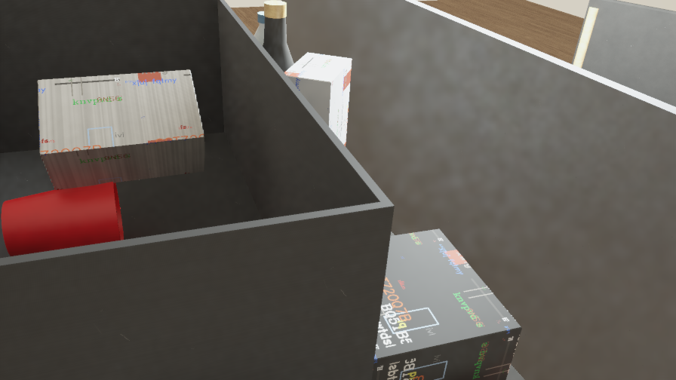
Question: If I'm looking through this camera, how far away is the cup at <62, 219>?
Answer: approx. 21.8 inches

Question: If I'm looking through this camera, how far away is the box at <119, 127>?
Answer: approx. 21.6 inches

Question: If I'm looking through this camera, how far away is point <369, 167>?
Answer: approx. 50.9 inches

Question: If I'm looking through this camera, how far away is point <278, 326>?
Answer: approx. 13.5 inches

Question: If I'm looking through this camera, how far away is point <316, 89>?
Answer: approx. 24.5 inches

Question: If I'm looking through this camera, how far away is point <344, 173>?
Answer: approx. 15.0 inches

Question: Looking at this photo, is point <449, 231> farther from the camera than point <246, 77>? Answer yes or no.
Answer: yes

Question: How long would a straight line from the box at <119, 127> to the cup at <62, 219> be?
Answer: approx. 4.4 inches

